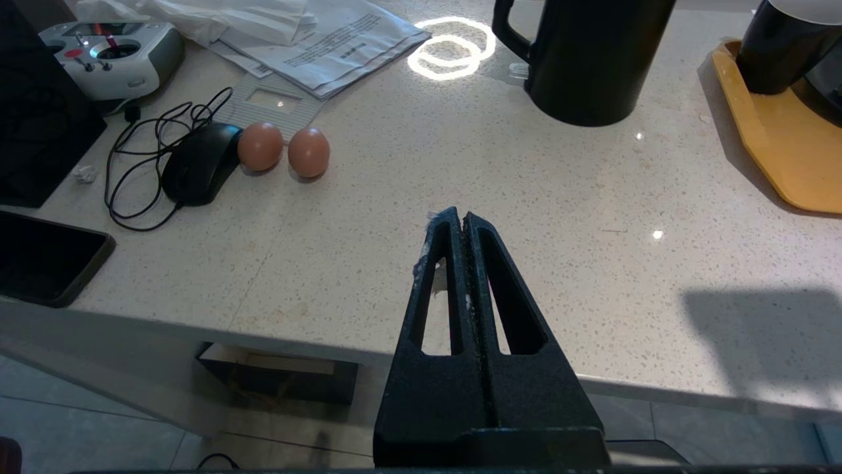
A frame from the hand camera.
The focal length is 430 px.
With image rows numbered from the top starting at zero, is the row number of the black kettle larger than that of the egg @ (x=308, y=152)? No.
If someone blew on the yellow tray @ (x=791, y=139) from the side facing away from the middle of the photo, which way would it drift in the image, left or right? Left.
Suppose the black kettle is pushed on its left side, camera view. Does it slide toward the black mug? Yes.
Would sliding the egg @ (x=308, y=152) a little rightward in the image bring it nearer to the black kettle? Yes.
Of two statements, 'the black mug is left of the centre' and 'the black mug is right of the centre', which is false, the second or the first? The first.
